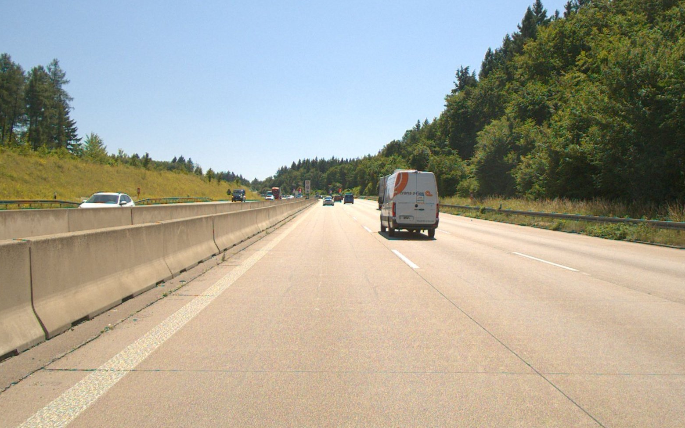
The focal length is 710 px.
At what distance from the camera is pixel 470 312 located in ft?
33.8

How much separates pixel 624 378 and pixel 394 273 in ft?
30.2

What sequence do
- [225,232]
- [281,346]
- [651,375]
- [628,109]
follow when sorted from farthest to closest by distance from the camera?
[628,109] > [225,232] > [281,346] > [651,375]

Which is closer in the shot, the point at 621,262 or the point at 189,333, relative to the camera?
the point at 189,333

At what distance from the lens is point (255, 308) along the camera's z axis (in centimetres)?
1045

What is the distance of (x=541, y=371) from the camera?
6659 millimetres

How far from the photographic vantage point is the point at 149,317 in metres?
9.65

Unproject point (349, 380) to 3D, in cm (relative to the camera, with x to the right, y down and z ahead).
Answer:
(7, 141, 636)

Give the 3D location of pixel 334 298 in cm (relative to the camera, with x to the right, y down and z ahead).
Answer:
(-12, 131, 1163)

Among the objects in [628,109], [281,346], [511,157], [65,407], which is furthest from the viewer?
[511,157]

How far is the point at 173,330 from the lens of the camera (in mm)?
8649

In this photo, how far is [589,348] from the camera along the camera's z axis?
307 inches

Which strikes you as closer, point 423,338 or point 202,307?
point 423,338

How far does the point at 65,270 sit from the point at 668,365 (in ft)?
21.9

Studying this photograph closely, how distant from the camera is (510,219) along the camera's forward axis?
166 feet

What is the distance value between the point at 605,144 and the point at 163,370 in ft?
125

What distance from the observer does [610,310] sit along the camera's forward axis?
34.9ft

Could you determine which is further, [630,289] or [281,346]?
[630,289]

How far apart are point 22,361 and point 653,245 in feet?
81.7

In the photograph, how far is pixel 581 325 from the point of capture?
921 centimetres

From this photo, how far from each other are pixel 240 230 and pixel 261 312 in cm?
1532

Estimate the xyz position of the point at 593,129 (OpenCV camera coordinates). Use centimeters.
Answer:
(1474, -476, 4123)

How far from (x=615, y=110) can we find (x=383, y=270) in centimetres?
2696
